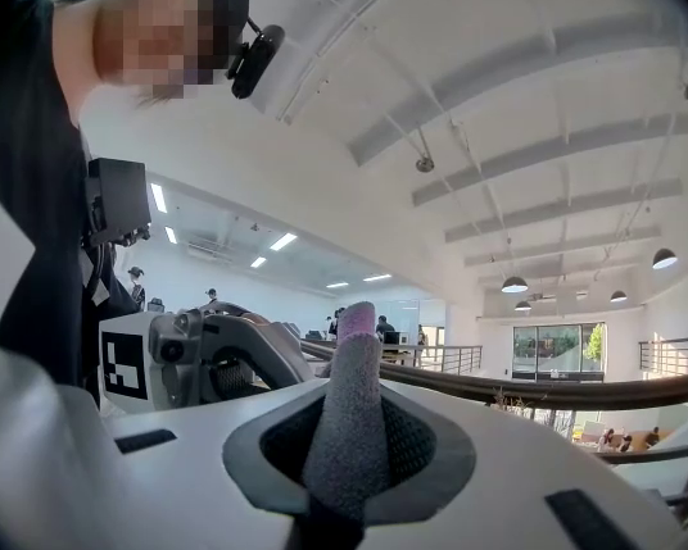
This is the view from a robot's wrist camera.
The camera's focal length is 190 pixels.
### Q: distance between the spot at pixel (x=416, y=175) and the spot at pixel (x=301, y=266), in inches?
191.1

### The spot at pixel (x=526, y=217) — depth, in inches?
120.5

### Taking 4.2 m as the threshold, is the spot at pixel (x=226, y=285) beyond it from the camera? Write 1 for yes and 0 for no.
1

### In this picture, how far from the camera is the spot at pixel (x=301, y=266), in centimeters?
681.4

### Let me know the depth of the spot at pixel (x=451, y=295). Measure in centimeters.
463.0

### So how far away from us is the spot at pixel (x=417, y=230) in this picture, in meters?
3.807

